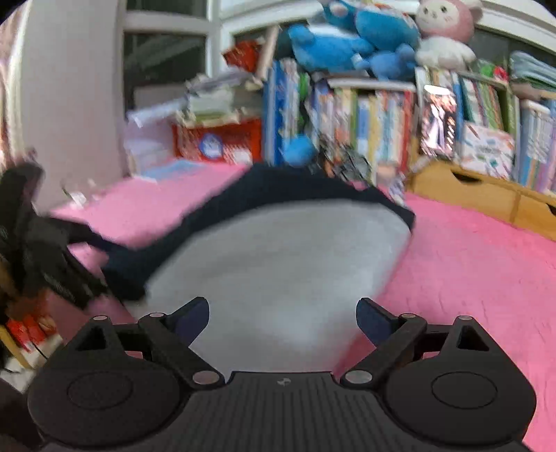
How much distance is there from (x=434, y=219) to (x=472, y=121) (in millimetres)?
254

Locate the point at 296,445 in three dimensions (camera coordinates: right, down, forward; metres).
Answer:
(0.002, 0.037, 0.037)

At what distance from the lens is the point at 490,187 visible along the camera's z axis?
397 millimetres

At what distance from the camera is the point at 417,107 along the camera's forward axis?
430 millimetres

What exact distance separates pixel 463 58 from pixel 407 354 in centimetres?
61.2

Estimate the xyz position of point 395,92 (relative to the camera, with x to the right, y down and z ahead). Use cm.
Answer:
(22.8, -30.2, 43.4)

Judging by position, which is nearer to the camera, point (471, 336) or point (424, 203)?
point (471, 336)

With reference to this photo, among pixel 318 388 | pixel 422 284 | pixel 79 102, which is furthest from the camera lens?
pixel 79 102

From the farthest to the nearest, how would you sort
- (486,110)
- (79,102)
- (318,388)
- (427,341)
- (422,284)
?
(79,102) > (486,110) > (422,284) > (427,341) > (318,388)

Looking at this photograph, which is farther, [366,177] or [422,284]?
[366,177]

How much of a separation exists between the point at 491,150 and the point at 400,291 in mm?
409

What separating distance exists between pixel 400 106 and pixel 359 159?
0.484 feet

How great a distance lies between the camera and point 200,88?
0.56 meters

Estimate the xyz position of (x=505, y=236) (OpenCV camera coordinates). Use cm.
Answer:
(40.1, -0.9, 34.4)

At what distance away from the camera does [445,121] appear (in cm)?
39.0

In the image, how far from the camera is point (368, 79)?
0.45m

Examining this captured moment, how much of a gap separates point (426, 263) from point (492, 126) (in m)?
0.39

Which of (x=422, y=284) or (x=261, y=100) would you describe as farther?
(x=261, y=100)

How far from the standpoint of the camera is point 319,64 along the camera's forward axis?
0.48 metres

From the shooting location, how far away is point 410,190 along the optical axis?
467 mm

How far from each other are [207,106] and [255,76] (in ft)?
0.47

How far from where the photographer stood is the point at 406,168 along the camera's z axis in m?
0.46

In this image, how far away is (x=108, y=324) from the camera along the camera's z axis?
2.84 inches
